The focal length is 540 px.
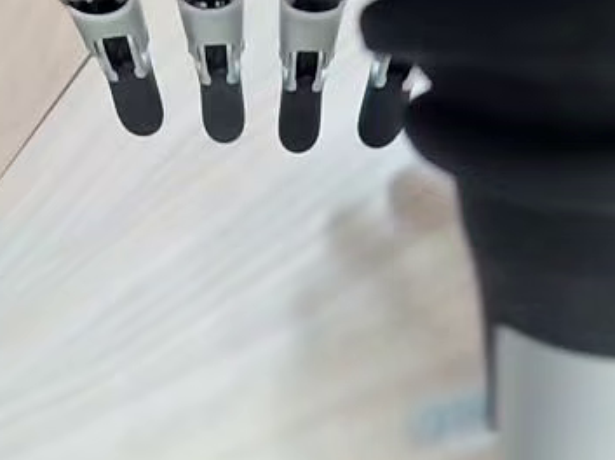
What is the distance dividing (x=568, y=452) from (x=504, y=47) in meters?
0.055

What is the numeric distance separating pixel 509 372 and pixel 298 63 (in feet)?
0.347

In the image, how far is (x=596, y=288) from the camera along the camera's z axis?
0.221 feet

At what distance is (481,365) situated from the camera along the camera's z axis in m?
0.193

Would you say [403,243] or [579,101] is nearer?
[579,101]

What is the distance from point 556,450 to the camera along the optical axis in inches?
3.14

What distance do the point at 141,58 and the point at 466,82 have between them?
114 mm

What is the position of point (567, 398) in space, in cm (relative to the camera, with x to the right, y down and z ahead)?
(3.4, 2.2, 7.6)

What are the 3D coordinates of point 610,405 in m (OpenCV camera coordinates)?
(0.038, 0.022, 0.074)

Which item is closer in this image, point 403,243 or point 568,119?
point 568,119

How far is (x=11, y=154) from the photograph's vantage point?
0.618 meters

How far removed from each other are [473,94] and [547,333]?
0.108ft

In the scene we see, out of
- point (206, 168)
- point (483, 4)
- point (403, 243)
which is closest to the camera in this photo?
point (483, 4)

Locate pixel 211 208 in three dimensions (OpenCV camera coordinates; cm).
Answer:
(-5.4, -1.2, 30.1)

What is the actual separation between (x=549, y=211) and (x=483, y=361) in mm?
139

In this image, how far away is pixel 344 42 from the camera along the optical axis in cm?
26.4

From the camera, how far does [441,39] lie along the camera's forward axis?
0.199 ft

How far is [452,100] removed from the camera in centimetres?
6.8

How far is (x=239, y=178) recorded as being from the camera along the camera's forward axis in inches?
11.47

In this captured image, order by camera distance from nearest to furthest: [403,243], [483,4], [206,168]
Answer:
1. [483,4]
2. [403,243]
3. [206,168]

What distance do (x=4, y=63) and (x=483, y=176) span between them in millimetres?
625

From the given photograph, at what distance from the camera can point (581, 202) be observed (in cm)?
6.1

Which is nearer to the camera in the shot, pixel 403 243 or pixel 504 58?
pixel 504 58
